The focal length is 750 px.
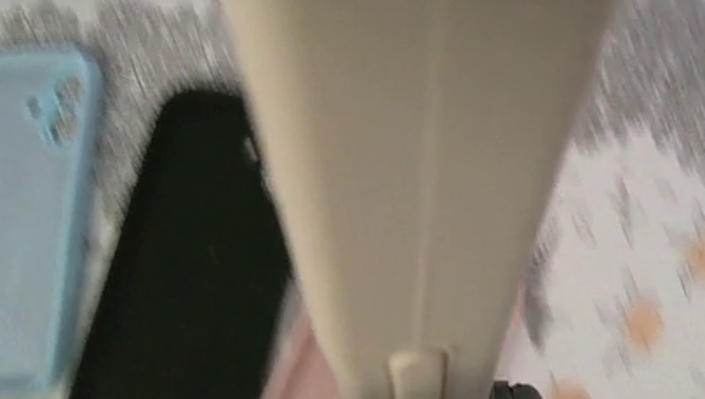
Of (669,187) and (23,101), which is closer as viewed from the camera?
(669,187)

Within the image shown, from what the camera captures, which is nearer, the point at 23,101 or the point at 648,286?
the point at 648,286

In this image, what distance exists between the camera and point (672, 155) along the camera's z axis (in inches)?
11.12

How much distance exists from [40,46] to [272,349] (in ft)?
0.605

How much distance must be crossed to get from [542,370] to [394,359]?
22.8cm

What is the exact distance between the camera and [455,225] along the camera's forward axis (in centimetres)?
6.3

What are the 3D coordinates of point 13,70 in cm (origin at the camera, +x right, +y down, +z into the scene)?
(-15.6, -6.1, 36.8)

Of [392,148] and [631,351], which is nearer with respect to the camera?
[392,148]

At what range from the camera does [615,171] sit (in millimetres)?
287

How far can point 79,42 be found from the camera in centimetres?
36.5

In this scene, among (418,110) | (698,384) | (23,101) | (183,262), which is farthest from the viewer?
(23,101)

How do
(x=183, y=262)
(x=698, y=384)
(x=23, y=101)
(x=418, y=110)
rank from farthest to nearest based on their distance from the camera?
(x=23, y=101) → (x=183, y=262) → (x=698, y=384) → (x=418, y=110)

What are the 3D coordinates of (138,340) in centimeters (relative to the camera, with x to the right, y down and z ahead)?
(-8.6, 5.7, 32.2)

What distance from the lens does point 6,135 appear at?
1.189ft

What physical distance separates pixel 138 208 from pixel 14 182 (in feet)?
0.210

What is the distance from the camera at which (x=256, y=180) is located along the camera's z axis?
32.3 centimetres

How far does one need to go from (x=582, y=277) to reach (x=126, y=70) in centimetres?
22.3

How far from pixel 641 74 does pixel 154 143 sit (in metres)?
0.211

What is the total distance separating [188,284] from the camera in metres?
0.321

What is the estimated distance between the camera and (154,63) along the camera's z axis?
0.352m

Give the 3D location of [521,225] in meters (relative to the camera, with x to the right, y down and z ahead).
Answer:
(0.015, 0.002, 0.064)

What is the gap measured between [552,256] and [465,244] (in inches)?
9.23

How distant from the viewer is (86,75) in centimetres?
35.3
